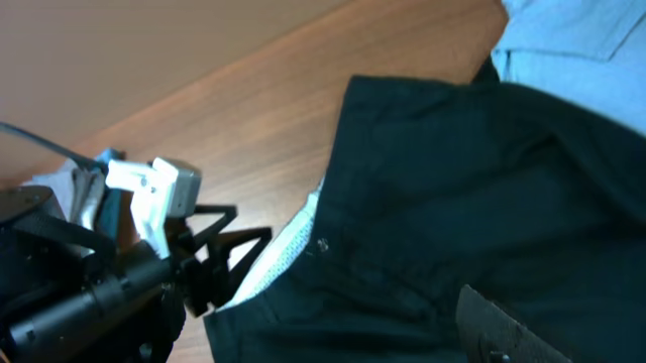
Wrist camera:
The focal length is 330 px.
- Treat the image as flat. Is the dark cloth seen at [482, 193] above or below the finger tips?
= above
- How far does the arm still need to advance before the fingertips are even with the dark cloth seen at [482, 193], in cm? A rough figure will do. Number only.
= 25
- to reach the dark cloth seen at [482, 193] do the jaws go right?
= yes
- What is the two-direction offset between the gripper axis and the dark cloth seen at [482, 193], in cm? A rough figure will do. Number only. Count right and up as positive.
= [18, -9]
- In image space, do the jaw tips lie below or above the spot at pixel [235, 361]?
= above
